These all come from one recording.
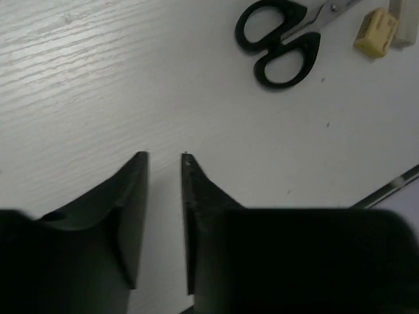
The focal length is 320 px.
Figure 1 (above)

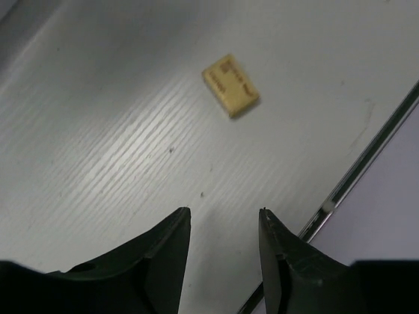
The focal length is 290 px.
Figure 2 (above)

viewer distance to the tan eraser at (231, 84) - 18.0 centimeters
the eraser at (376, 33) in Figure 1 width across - 2.5 centimeters
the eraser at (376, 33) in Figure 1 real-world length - 3.7 centimeters
